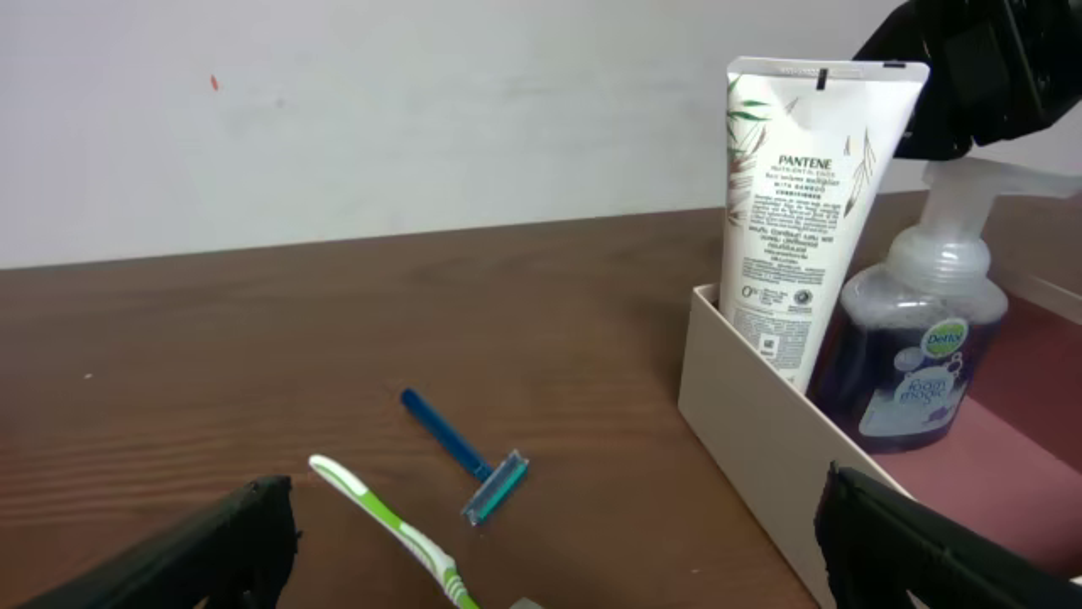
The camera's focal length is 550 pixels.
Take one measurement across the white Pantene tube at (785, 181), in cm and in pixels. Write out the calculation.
True size ≈ 12.7 cm
Opposite edges: (731, 322), (832, 62)
Size in the image = √((832 - 731)² + (322 - 62)²) = 279 px
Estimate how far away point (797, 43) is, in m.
0.562
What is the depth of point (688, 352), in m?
0.329
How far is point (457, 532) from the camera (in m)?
0.285
